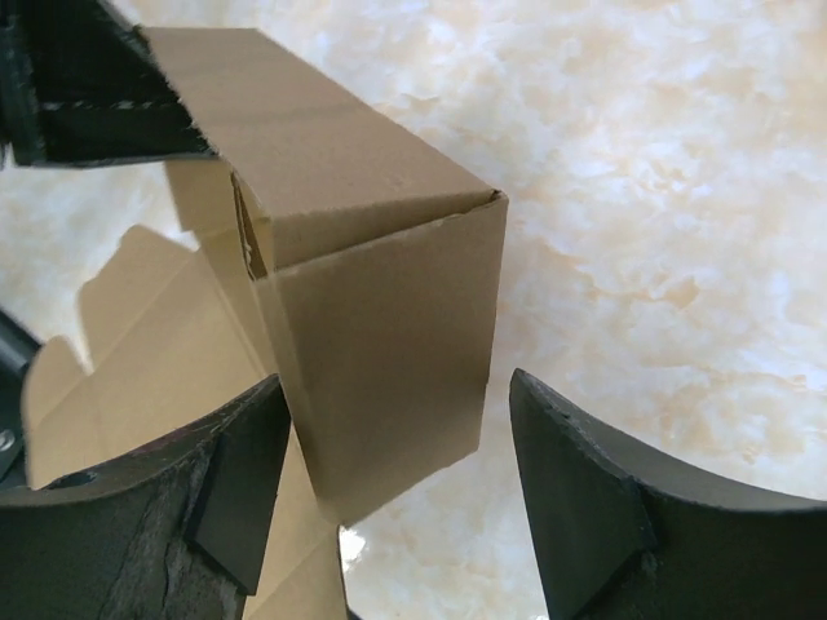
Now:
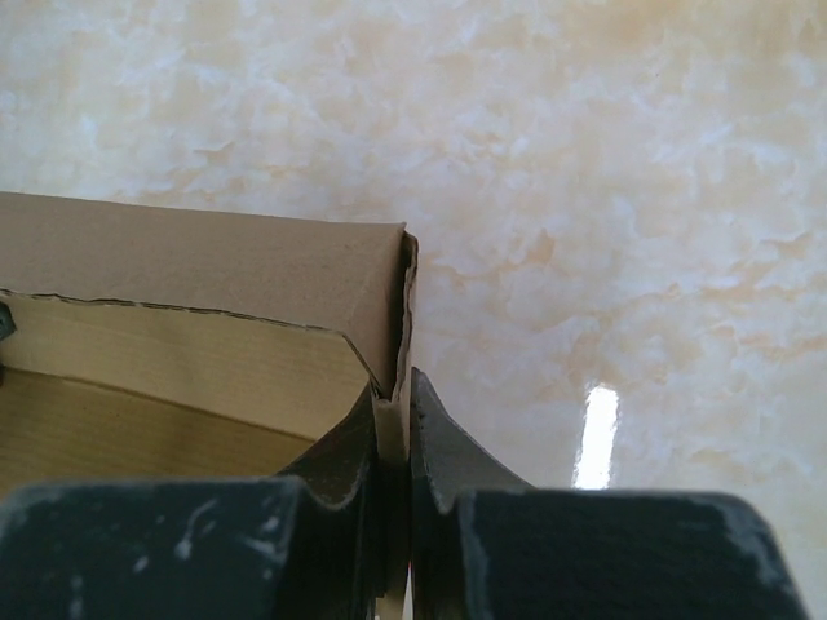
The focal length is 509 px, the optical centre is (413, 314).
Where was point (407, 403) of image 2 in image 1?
on the gripper
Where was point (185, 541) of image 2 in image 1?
on the gripper
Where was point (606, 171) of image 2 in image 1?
[777, 245]
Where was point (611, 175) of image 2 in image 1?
[781, 250]
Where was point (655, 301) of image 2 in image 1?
[775, 384]
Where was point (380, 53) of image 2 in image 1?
[601, 62]
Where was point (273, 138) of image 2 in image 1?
[475, 106]
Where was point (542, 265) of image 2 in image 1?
[676, 308]
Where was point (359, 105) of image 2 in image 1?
[564, 103]
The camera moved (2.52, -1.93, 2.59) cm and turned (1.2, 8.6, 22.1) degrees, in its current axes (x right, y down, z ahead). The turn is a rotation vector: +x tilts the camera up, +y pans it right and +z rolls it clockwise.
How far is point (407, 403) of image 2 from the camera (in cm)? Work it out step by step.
Same point in image 1: it moves with the camera, so can't triangulate
Depth by eye ≈ 11.6 cm
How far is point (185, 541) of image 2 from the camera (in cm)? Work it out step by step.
Same point in image 1: it moves with the camera, so can't triangulate
Depth by eye ≈ 3.2 cm
